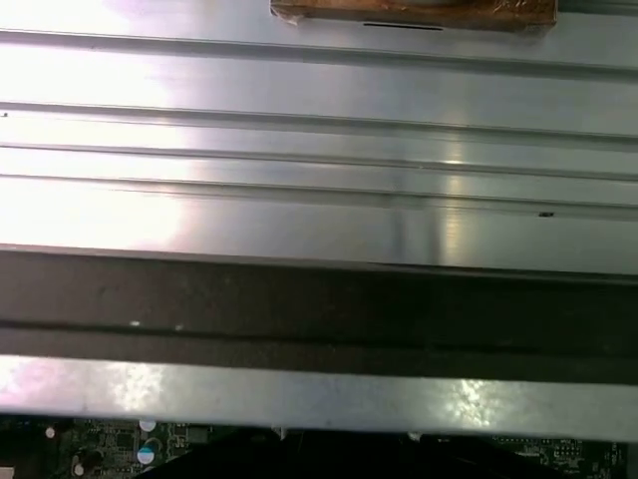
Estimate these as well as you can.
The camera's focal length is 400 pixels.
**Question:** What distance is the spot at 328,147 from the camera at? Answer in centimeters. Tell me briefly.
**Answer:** The range from the camera to the spot at 328,147 is 22.7 cm.

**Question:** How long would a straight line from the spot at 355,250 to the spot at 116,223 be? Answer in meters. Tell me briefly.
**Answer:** The distance of the spot at 355,250 from the spot at 116,223 is about 0.137 m.

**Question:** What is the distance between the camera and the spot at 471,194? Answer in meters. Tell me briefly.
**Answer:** From where the picture was taken, the spot at 471,194 is about 0.229 m away.

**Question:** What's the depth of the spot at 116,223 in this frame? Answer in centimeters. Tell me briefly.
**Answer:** Looking through the camera, the spot at 116,223 is about 22.4 cm away.

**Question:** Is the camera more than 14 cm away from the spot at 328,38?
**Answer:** yes

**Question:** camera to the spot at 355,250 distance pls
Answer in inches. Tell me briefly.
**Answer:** The spot at 355,250 appears at a camera distance of 9.0 in.

